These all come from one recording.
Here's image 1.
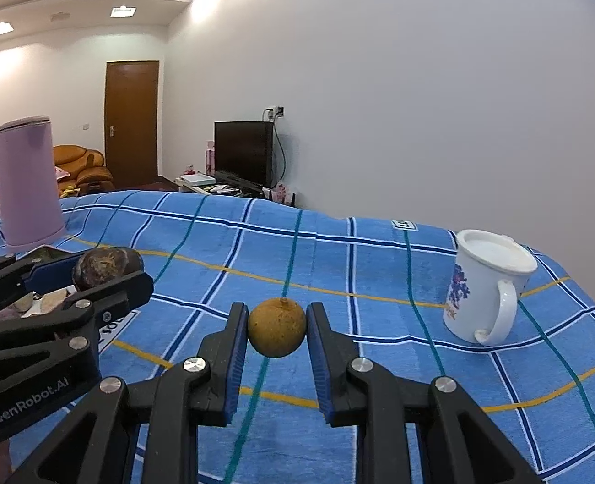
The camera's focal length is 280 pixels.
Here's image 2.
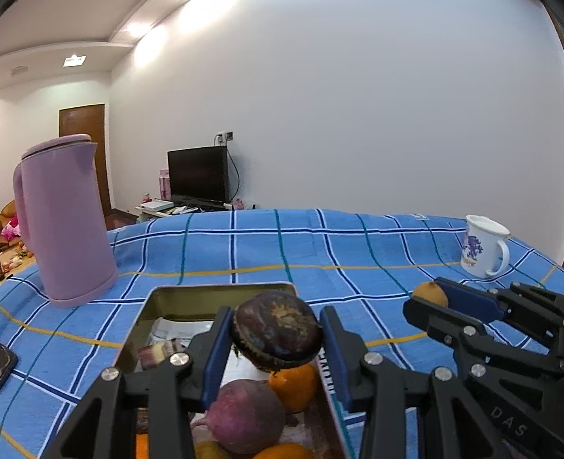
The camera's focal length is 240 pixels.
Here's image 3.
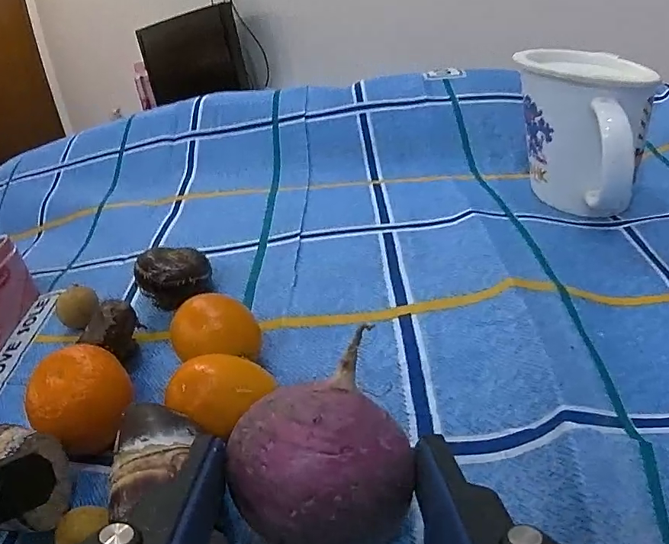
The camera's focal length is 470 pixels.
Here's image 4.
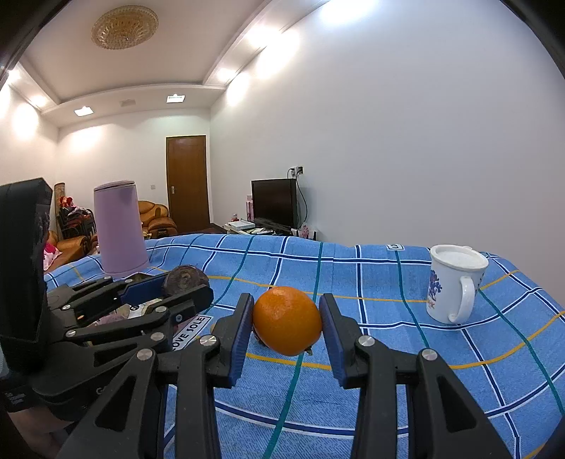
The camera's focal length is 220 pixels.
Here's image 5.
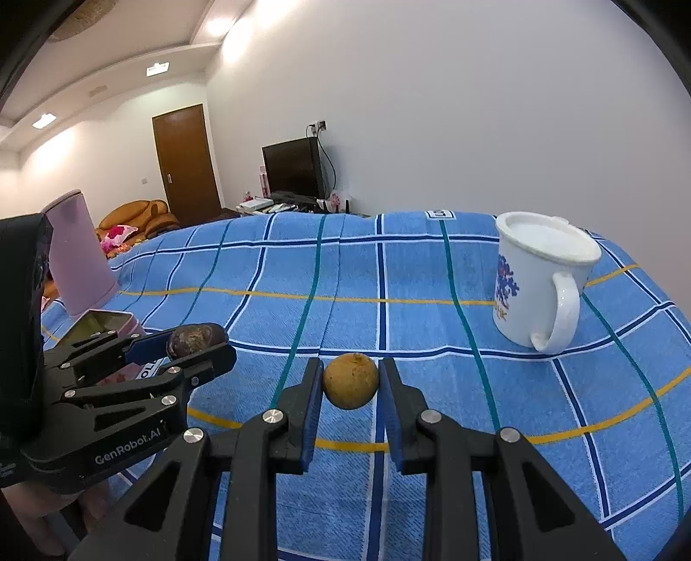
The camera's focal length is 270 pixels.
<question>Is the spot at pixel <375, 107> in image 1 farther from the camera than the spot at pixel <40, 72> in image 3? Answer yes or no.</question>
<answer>no</answer>
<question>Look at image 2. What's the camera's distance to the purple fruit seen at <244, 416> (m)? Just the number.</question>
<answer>0.101</answer>
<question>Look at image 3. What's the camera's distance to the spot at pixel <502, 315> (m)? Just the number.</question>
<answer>0.188</answer>
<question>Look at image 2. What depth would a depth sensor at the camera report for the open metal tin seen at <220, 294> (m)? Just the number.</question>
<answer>0.234</answer>
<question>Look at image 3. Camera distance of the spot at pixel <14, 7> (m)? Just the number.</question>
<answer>3.022</answer>
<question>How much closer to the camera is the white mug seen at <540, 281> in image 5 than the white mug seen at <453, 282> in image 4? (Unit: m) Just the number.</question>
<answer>0.062</answer>
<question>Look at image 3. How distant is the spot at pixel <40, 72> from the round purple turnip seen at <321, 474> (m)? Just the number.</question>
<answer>4.707</answer>
